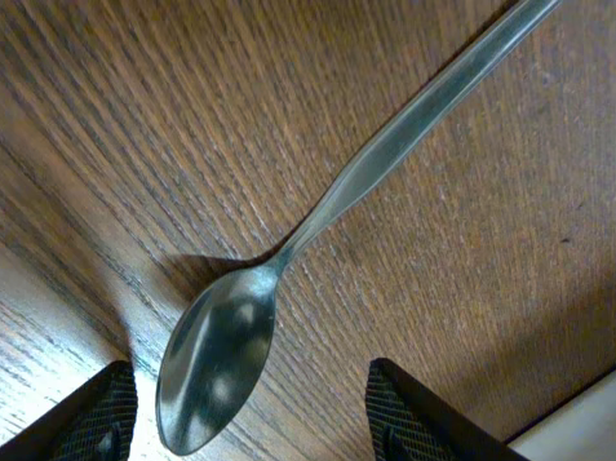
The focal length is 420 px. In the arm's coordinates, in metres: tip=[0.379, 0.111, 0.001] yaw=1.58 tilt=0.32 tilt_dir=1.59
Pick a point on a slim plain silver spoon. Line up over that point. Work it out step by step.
Slim plain silver spoon: pixel (222, 333)
Going straight down, the gripper lands at: (245, 369)
Gap right in the image ~ -0.005 m
Gap up in the image ~ 0.011 m
Image right, in the arm's axes = (cos(yaw), sin(yaw)) = (cos(1.58), sin(1.58)) = (-0.009, 1.000)
Image up, in the arm's axes = (-sin(yaw), cos(yaw)) = (-1.000, -0.009)
Move = gap right * image right + gap up * image up = -0.005 * (-0.009, 1.000) + 0.011 * (-1.000, -0.009) = (-0.011, -0.005) m
New position = tip + move = (0.379, 0.111) + (-0.011, -0.005) = (0.368, 0.106) m
Length of the move = sqrt((-0.011)**2 + (-0.005)**2) = 0.012 m
Lined up before the move (within 0.02 m)? 0.012 < 0.02, so yes
